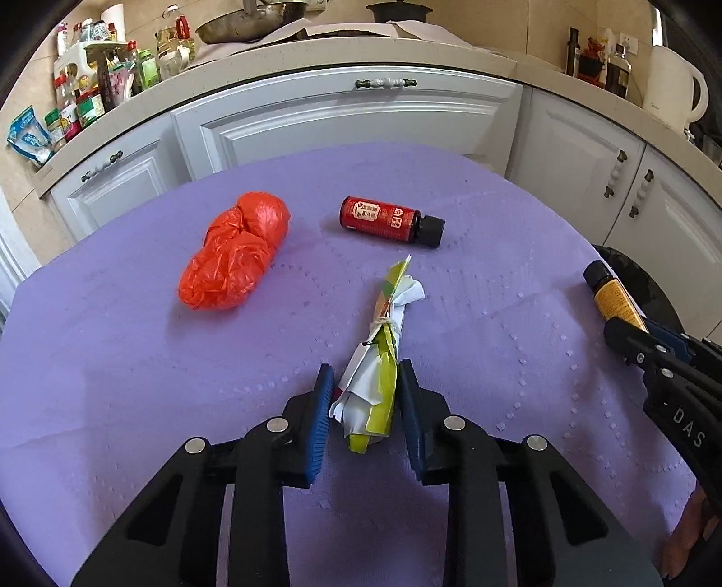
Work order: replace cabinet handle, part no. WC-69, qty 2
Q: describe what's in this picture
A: A black gripper holds a twisted white and green-yellow wrapper over a purple-covered table with a knotted red-orange plastic bag and small capped bottles, with kitchen cabinets and a counter behind.
Q: Guess how far the crumpled green-and-white wrapper at (377, 361) is from the lens. Report lengths in cm. Just the number.
A: 11.0
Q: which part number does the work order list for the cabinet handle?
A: The work order lists part number WC-69.
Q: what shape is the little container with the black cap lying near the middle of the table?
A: a short cylinder
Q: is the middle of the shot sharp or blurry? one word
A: Sharp
Q: Tell me the distance from the viewpoint to the spot at pixel (354, 206). Report lengths in cm. Just the number.
A: 18.2
Q: How distant is the crumpled green-and-white wrapper at (377, 361) from the red bottle at (391, 221)? Report lengths in cm. Just the number.
A: 10.2
